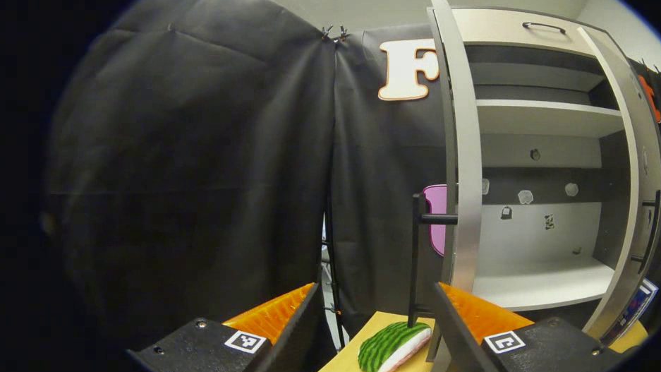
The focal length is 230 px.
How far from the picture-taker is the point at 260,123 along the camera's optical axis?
53.8cm

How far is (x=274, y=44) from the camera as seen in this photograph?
541 millimetres

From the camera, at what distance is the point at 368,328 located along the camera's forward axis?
66.5cm

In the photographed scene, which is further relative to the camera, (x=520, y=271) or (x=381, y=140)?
(x=381, y=140)

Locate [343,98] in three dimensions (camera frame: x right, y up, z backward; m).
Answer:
(0.037, 0.367, -0.780)

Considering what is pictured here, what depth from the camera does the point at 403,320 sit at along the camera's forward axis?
67.4 centimetres

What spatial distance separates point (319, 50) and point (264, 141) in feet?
1.63

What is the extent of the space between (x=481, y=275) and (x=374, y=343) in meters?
0.39

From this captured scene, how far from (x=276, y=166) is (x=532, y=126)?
0.66m

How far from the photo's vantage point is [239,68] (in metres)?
0.47

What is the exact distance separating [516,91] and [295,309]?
763mm

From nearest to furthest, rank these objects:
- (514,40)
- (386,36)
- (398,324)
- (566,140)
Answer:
(514,40) < (566,140) < (398,324) < (386,36)

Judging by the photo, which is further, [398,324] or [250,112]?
[398,324]

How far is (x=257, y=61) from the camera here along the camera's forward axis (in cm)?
50.5

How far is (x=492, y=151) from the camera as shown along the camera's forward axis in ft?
1.65

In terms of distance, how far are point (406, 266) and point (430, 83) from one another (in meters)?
0.71

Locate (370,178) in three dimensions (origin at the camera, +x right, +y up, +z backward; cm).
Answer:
(13.3, 2.7, -75.6)

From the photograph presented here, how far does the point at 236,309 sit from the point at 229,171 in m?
0.37

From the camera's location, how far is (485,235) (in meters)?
0.52

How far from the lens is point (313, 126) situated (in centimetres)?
70.1

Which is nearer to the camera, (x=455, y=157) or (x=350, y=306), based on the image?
(x=455, y=157)

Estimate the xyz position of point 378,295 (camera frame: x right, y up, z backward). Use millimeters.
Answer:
(163, -475, -754)

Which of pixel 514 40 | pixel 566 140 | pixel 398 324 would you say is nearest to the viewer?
pixel 514 40
